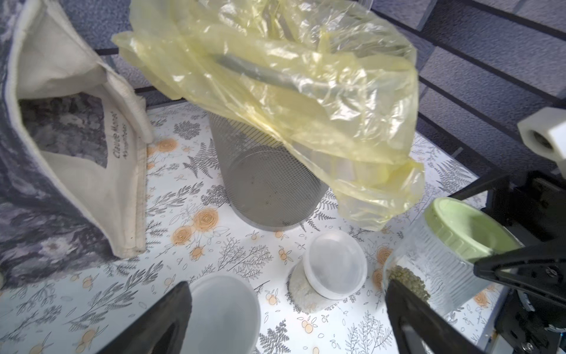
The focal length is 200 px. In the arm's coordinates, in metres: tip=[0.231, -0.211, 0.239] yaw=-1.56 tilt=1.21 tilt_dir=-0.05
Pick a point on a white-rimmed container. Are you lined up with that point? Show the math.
White-rimmed container: pixel (223, 329)
Where the gripper would land if it went straight down: (260, 339)
Gap right in the image ≈ -0.031 m
Gap up in the image ≈ -0.011 m, after correcting for the viewing angle (in raw pixels, the point is above the landing spot)
Image right, in the arm's axes = (cos(yaw), sin(yaw)) = (cos(-1.56), sin(-1.56)) = (0.011, -1.000)
Image up, in the arm's axes = (-sin(yaw), cos(yaw)) = (1.000, 0.011)
Move = gap right × image right + gap up × image up = -0.031 × (0.011, -1.000) + (-0.011) × (1.000, 0.011) = (-0.011, 0.031) m
Target = tip + move = (0.231, -0.211) + (-0.011, 0.031) = (0.220, -0.180) m
Distance to move = √((-0.011)² + 0.031²) = 0.033 m
Lined up (within 0.02 m)? 0.033 ≥ 0.02, so no
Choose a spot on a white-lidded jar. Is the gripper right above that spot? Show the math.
White-lidded jar: pixel (329, 275)
Where the gripper would land if it went straight down: (260, 339)
Gap right in the image ≈ 0.059 m
Gap up in the image ≈ 0.037 m
Image right, in the arm's axes = (cos(yaw), sin(yaw)) = (cos(-1.56), sin(-1.56)) = (0.011, -1.000)
Image up, in the arm's axes = (-sin(yaw), cos(yaw)) = (1.000, 0.011)
Move = gap right × image right + gap up × image up = 0.059 × (0.011, -1.000) + 0.037 × (1.000, 0.011) = (0.038, -0.059) m
Target = tip + move = (0.231, -0.211) + (0.038, -0.059) = (0.269, -0.270) m
Distance to move = √(0.038² + (-0.059)²) = 0.070 m
Lined up (within 0.02 m)? 0.070 ≥ 0.02, so no
